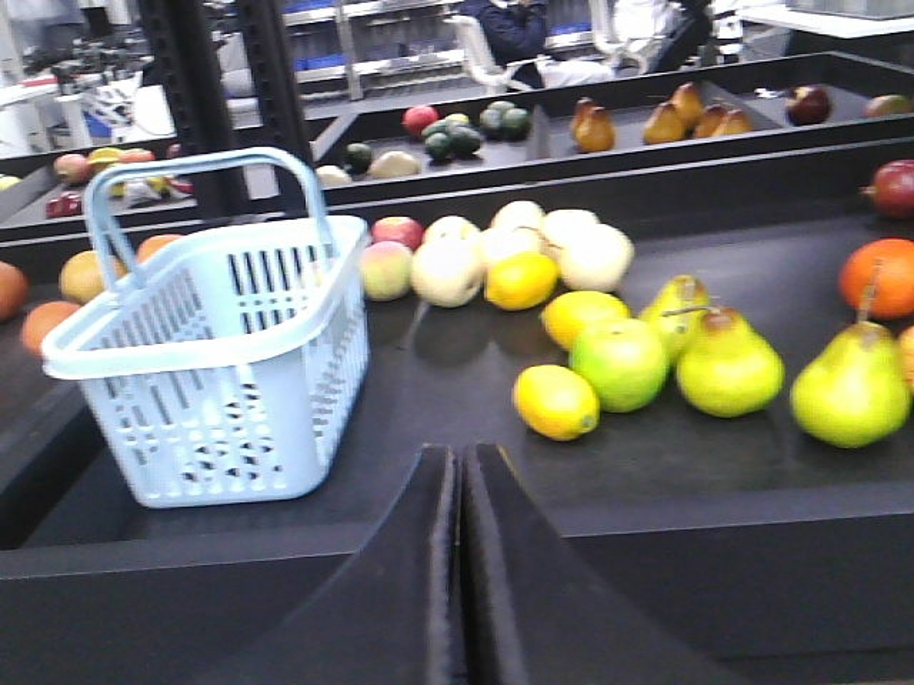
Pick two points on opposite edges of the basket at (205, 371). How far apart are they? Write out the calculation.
True size ≈ 26.5 cm
Endpoints: (205, 154), (205, 504)
Size in the image = 504 − 154 = 350 px
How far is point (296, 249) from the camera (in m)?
0.735
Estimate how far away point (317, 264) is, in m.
0.720
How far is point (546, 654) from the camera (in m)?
0.062
